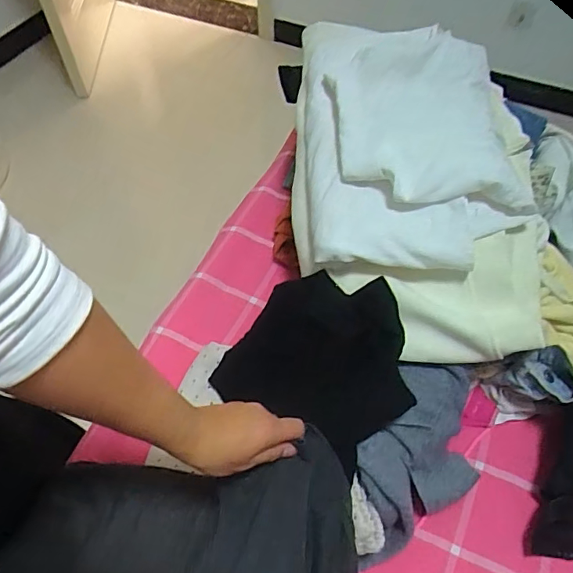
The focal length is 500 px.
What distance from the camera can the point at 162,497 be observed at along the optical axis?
0.572 m

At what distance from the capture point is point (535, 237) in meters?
0.622

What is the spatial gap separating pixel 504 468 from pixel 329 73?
22.15 inches

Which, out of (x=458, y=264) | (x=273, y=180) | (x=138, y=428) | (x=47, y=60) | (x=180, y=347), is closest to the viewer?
(x=138, y=428)

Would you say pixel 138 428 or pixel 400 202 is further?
pixel 400 202

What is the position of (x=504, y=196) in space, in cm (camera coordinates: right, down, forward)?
(25.3, -10.5, 58.3)

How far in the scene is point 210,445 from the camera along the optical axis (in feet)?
1.435

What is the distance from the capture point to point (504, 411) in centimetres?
65.1

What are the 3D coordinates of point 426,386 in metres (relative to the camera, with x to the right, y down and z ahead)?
(0.166, 0.118, 0.595)

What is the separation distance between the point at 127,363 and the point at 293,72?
62.3 cm

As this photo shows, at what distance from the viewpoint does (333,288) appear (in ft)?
2.015

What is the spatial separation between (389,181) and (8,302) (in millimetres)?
447

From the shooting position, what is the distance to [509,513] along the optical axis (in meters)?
0.592

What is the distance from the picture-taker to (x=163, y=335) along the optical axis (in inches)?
28.26

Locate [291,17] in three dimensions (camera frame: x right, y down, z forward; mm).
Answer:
(18, -938, 1752)

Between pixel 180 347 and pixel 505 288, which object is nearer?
pixel 505 288

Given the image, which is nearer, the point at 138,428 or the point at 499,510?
the point at 138,428

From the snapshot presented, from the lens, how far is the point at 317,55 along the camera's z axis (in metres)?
0.762

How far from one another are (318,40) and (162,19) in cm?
156.6

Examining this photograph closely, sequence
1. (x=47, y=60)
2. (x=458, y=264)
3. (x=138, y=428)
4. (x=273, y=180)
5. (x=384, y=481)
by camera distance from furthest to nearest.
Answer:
1. (x=47, y=60)
2. (x=273, y=180)
3. (x=458, y=264)
4. (x=384, y=481)
5. (x=138, y=428)

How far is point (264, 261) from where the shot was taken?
80.2 centimetres

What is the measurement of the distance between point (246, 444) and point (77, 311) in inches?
8.21

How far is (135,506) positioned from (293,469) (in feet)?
0.651
